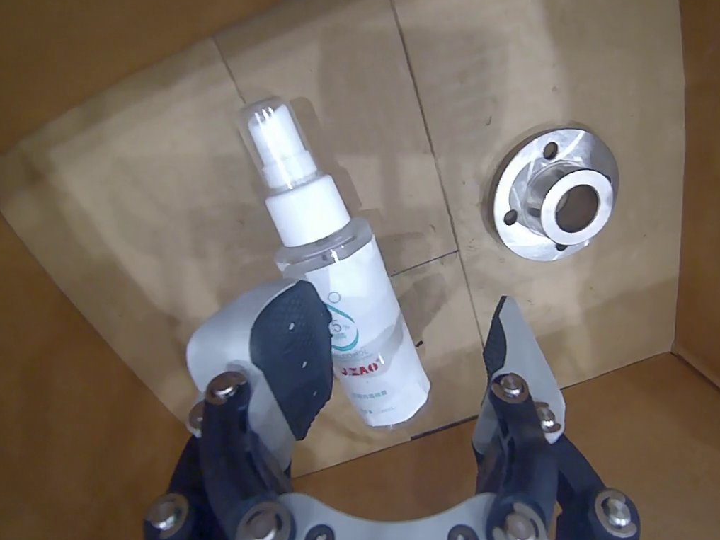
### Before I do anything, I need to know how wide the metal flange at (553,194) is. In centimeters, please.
6.0 centimeters

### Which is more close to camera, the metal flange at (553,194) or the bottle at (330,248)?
the bottle

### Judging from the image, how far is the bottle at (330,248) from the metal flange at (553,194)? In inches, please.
3.6 inches

